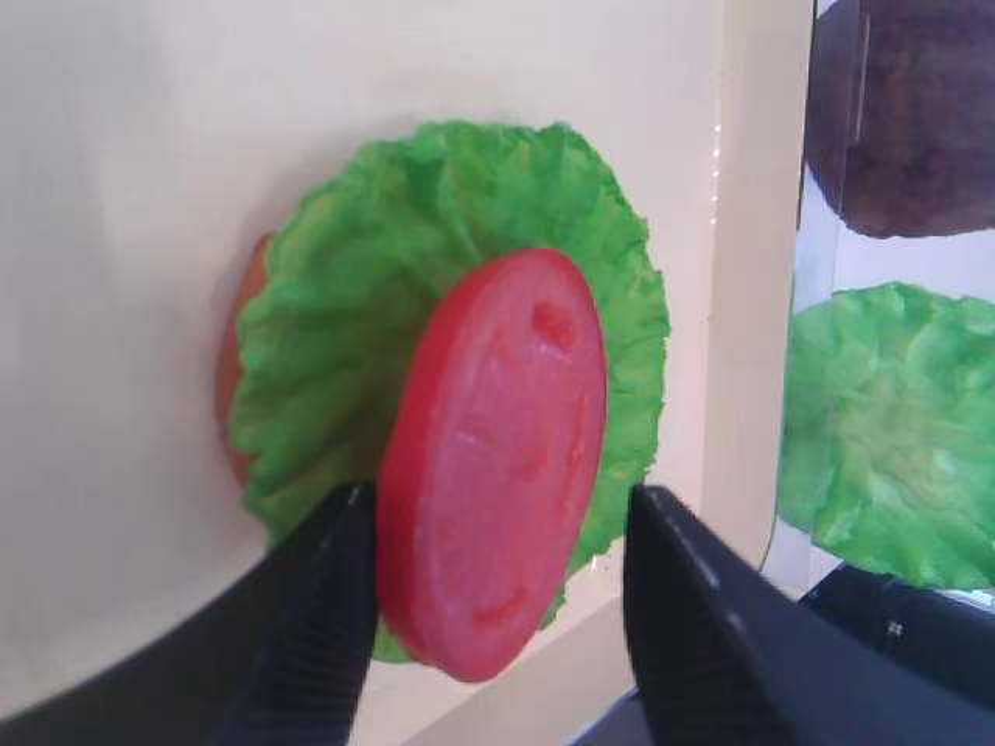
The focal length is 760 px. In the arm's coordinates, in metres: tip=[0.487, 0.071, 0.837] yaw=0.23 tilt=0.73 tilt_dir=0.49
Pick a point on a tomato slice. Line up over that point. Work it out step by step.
Tomato slice: at (495, 457)
Going straight down, the gripper lands at: (493, 509)
Offset right in the picture ≈ 0.001 m
Offset up in the picture ≈ 0.008 m
Picture right, in the arm's axes = (cos(yaw), sin(yaw)) = (cos(0.23), sin(0.23)) = (0.974, 0.228)
Picture up, in the arm's axes = (-sin(yaw), cos(yaw)) = (-0.228, 0.974)
Move = offset right * picture right + offset up * picture up = 0.001 * (0.974, 0.228) + 0.008 * (-0.228, 0.974) = (-0.001, 0.008) m
New position = tip + move = (0.487, 0.071) + (-0.001, 0.008) = (0.486, 0.079) m
Distance to move = sqrt((-0.001)^2 + 0.008^2) = 0.008 m
Lined up before the move (within 0.02 m)? 0.008 < 0.02, so yes
